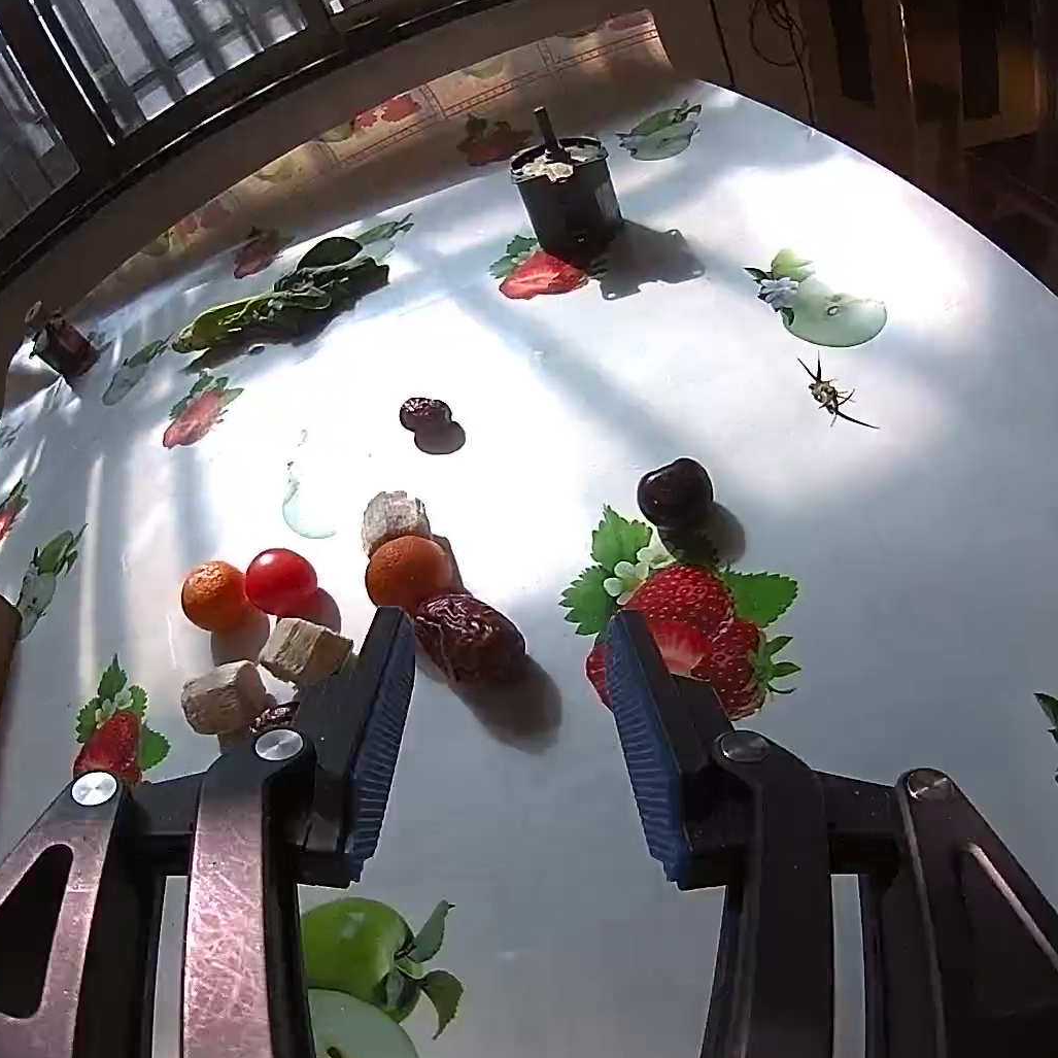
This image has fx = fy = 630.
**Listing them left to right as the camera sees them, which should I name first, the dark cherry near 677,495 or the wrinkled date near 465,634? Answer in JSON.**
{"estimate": "the wrinkled date"}

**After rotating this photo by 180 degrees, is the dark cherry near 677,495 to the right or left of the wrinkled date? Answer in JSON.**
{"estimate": "left"}

